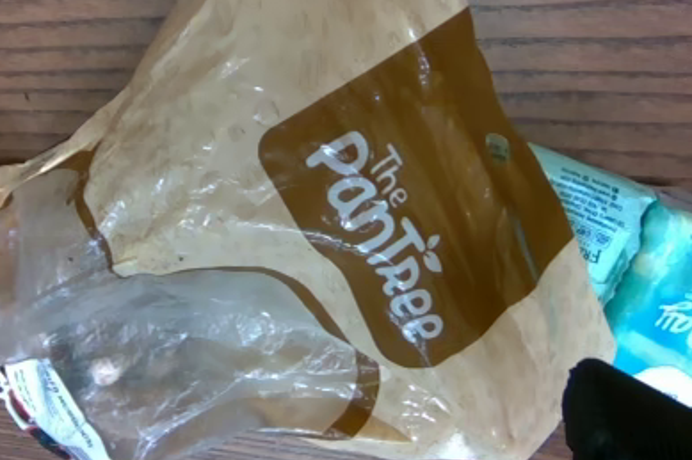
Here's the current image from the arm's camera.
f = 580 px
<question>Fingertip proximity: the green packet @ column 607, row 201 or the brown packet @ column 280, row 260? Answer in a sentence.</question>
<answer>Among the green packet @ column 607, row 201 and the brown packet @ column 280, row 260, the end effector's fingertips are closer to the brown packet.</answer>
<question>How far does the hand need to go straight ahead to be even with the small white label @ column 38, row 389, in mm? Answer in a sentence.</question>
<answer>Along the gripper's pointing direction, the small white label @ column 38, row 389 lies ahead of the fingertips by 67 mm.</answer>
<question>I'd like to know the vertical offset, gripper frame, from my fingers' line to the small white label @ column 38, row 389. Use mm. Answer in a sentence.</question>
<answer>Looking through the wrist camera, the vertical separation between the gripper's forward line and the small white label @ column 38, row 389 is 68 mm down.</answer>
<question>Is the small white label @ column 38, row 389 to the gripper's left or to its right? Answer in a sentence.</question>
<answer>In this image, the small white label @ column 38, row 389 sits on the gripper's left.</answer>
